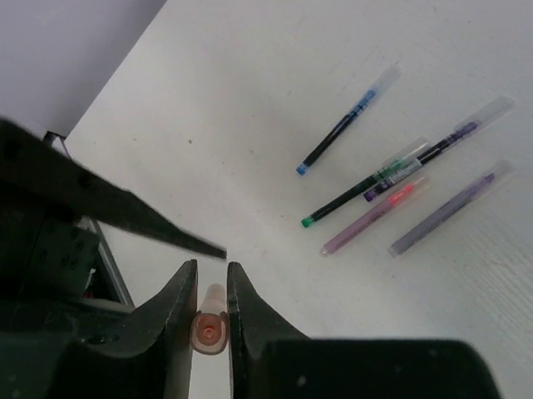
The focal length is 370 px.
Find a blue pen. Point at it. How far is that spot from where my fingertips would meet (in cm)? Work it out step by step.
Where the fingertips would meet: at (214, 269), depth ≈ 14.9 cm
Blue pen: at (391, 75), depth ≈ 37.6 cm
Ahead = object depth - fingertip depth = 37.6 - 14.9 = 22.7 cm
Right of the fingertips ≈ 17.1 cm
Down from the fingertips ≈ -17.3 cm
Straight-line distance = sqrt(ahead^2 + right^2 + down^2) = sqrt(22.7^2 + 17.1^2 + (-17.3)^2) = 33.3 cm
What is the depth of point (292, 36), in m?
0.454
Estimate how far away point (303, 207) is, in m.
0.406
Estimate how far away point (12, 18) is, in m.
0.561
